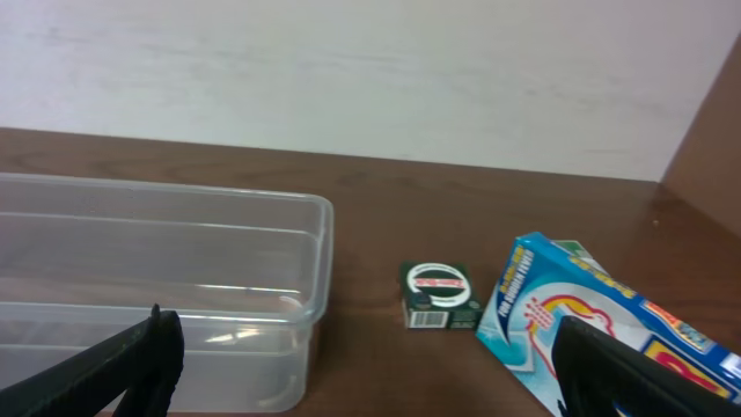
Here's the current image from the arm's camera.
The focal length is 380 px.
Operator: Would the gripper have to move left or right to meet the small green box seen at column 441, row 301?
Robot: right
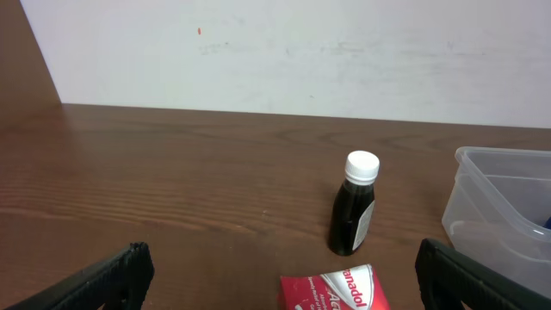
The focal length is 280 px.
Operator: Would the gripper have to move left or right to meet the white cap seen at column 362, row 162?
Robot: right
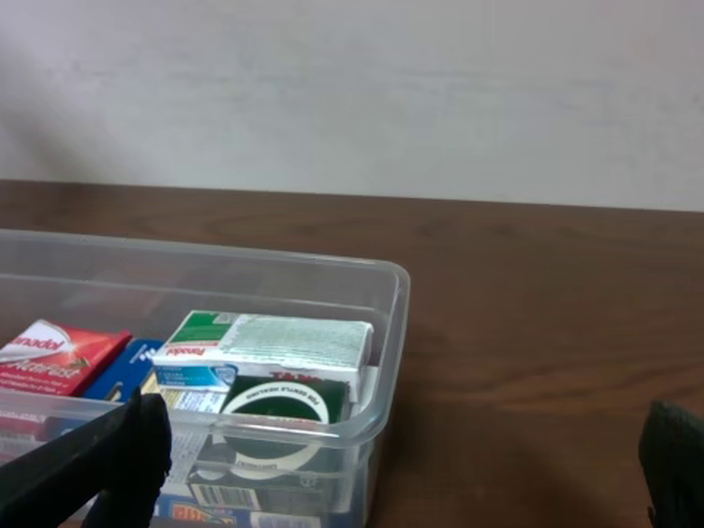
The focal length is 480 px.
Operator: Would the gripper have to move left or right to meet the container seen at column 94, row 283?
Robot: left
